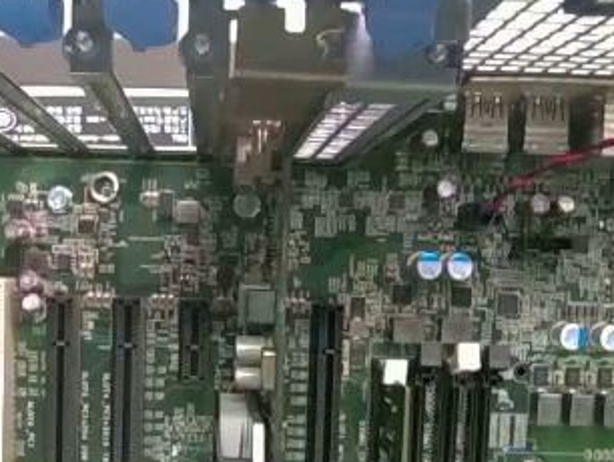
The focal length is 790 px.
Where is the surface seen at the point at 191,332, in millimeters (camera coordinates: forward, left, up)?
(243, 36, -32)

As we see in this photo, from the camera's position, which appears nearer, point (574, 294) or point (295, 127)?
point (295, 127)

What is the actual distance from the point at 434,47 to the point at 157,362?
14.2cm

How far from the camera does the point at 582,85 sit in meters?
0.23

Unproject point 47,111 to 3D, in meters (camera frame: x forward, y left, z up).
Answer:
(0.178, 0.059, 0.027)

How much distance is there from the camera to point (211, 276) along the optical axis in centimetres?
24.7

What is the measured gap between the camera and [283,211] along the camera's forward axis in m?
0.25

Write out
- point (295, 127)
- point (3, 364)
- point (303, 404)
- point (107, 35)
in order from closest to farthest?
point (107, 35), point (295, 127), point (3, 364), point (303, 404)

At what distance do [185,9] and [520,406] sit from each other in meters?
0.17

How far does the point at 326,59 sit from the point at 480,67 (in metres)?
0.09

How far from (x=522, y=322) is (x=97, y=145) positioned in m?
0.14

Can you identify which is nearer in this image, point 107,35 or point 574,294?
point 107,35

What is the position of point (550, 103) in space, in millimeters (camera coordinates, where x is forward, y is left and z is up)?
(242, -70, 36)

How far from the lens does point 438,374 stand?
24.6cm

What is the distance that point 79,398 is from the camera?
0.784 feet

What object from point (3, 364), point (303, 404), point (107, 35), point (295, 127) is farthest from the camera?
point (303, 404)

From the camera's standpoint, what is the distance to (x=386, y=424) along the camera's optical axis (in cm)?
24.9

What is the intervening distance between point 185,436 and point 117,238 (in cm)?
6.6

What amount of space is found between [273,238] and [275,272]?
0.01 meters

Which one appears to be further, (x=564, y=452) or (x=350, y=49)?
(x=564, y=452)

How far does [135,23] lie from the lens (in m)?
0.13

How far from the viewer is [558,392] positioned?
254 millimetres

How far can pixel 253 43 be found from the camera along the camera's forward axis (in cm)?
14.0
